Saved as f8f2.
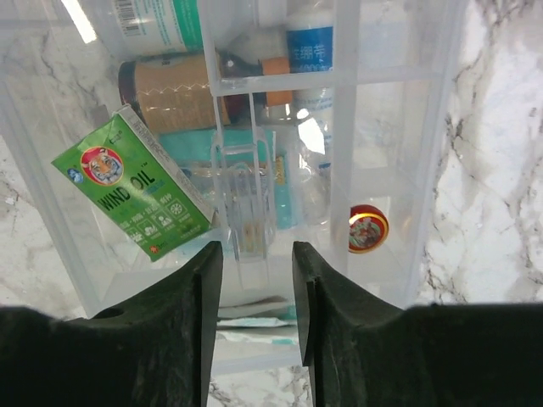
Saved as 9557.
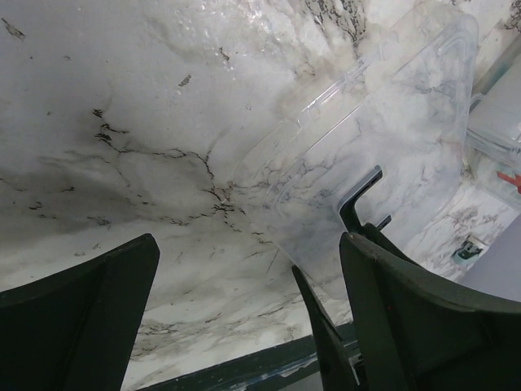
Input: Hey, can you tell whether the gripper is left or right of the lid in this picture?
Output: Left
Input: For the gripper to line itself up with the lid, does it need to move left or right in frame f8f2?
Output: Right
